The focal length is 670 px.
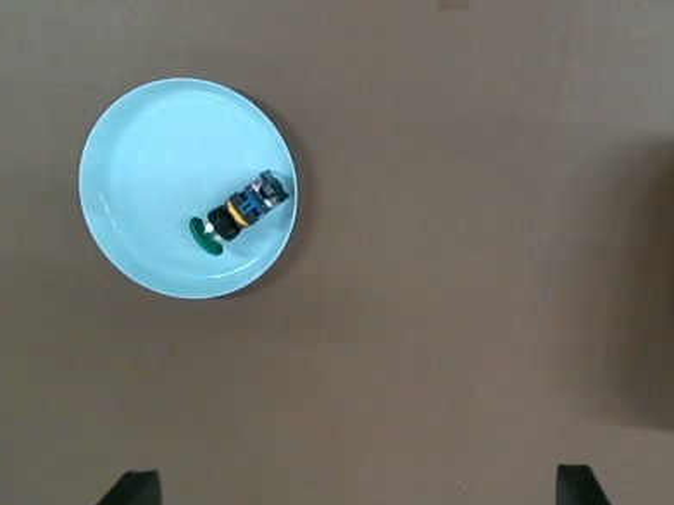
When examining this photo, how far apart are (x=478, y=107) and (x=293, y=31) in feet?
0.536

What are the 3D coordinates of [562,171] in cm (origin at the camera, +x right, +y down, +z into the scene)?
(18.8, -6.7, 53.7)

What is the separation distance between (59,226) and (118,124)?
0.110m

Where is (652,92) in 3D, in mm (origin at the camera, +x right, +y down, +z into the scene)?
(256, -130, 513)

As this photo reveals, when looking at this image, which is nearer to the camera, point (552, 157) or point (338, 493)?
point (552, 157)

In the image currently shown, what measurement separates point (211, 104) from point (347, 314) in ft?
0.698

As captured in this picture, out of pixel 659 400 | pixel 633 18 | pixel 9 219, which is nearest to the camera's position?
pixel 633 18

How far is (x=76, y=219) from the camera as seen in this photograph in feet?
1.996

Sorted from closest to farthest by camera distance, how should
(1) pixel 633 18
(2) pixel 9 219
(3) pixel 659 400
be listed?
(1) pixel 633 18
(3) pixel 659 400
(2) pixel 9 219

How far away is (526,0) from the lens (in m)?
0.514

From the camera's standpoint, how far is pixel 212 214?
0.558m

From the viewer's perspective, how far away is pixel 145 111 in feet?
1.885

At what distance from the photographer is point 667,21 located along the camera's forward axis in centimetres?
50.0

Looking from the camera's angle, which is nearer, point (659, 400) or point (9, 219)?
point (659, 400)

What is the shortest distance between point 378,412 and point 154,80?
34.8 cm

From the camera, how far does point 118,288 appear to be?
2.022 ft

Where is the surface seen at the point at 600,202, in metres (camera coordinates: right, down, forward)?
(0.220, -0.042, 0.538)

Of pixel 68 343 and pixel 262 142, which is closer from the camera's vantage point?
pixel 262 142

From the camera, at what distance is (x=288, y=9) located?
54.3 centimetres

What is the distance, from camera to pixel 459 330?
0.578 m

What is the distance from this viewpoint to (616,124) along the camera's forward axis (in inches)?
20.58

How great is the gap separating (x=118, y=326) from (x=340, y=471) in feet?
0.788

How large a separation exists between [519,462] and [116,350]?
378 millimetres
